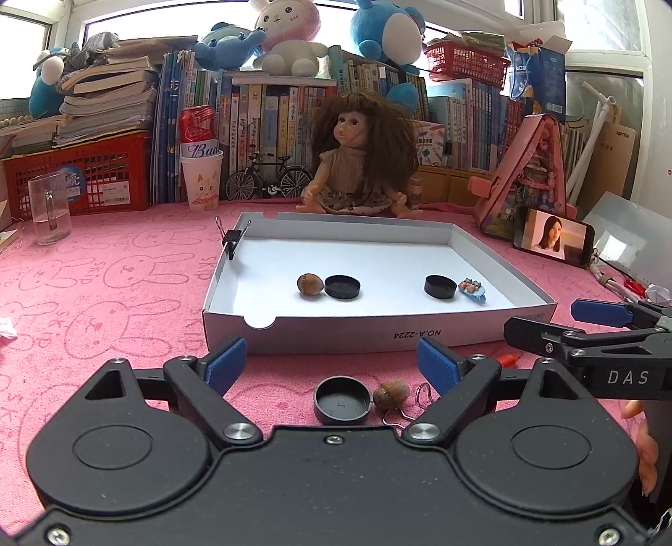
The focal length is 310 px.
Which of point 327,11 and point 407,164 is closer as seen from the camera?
point 407,164

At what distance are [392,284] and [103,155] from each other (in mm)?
553

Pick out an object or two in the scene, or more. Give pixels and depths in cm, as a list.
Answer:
- pink cloth (105, 294): 24.5 cm
- black cap (342, 399): 17.6 cm
- nut (391, 395): 16.7 cm
- white box (378, 334): 21.2 cm

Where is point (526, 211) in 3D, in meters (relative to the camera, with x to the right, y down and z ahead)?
(0.335, -0.093, 0.470)

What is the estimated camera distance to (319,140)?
0.546m

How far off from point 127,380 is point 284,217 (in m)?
0.342

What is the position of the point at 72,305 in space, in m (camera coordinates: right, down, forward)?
(-0.248, 0.038, 0.218)

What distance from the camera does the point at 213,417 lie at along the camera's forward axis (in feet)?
0.207

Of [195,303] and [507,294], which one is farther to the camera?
[507,294]

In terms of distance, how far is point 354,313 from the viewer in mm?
266

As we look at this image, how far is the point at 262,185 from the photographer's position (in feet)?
1.928

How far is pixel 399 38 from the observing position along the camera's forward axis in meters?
0.557

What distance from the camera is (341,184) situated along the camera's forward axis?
545mm

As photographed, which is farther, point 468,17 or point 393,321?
point 468,17

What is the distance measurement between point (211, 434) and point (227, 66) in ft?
2.179

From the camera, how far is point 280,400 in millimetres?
174

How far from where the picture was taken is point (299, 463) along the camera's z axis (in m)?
0.051

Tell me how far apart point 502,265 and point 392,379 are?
0.757 ft
